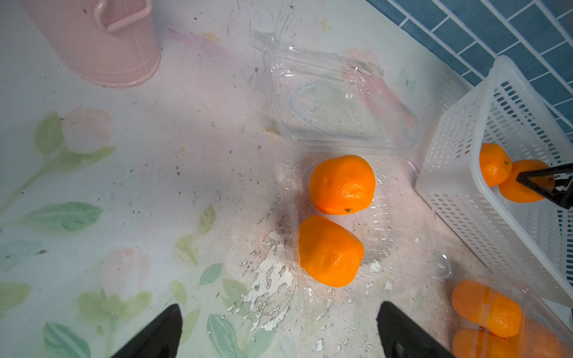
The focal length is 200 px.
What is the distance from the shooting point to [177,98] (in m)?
0.230

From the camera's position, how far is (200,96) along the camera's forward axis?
240 millimetres

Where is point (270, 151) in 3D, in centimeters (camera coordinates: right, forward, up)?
(-1.3, 26.1, 4.7)

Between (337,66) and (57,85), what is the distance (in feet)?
1.162

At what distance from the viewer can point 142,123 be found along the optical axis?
0.213 meters

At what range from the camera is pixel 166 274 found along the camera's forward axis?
0.647ft

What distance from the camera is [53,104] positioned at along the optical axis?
0.617 ft

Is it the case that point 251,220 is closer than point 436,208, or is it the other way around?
point 251,220

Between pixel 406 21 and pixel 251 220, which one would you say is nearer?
pixel 251 220

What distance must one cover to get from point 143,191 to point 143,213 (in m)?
0.021

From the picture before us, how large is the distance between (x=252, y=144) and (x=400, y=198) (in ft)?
0.845

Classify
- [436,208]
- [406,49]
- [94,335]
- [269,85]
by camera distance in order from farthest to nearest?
[406,49]
[436,208]
[269,85]
[94,335]

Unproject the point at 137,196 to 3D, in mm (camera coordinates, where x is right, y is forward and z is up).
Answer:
(-142, 200, -5)

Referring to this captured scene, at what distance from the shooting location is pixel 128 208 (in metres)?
0.195

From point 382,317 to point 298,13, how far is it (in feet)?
1.299

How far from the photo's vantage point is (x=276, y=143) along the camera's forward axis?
26.6 cm

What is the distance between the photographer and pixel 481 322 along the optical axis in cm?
28.1

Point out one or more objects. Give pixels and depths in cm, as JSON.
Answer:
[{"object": "open box", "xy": [400, 235], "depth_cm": 31.8}]
